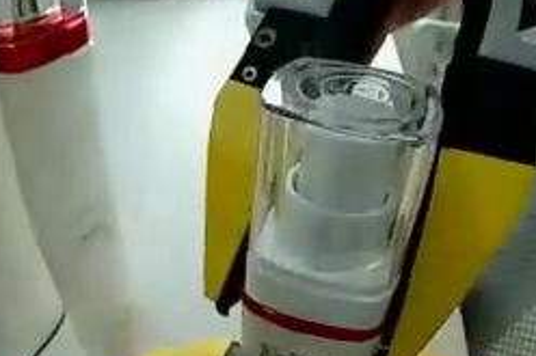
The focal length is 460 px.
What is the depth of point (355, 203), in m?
0.07
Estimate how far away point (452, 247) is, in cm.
8.3
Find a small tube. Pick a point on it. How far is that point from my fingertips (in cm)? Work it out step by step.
Where the fingertips would meet: pixel (276, 317), depth: about 12.4 cm
Small tube: pixel (351, 130), depth: about 6.4 cm
Forward = object depth - fingertip depth = 6.4 - 12.4 = -6.0 cm
Right of the fingertips: about 1.2 cm
Down from the fingertips: about -5.2 cm
Distance = sqrt(forward^2 + right^2 + down^2) = sqrt((-6.0)^2 + 1.2^2 + (-5.2)^2) = 8.0 cm
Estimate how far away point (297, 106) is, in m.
0.07
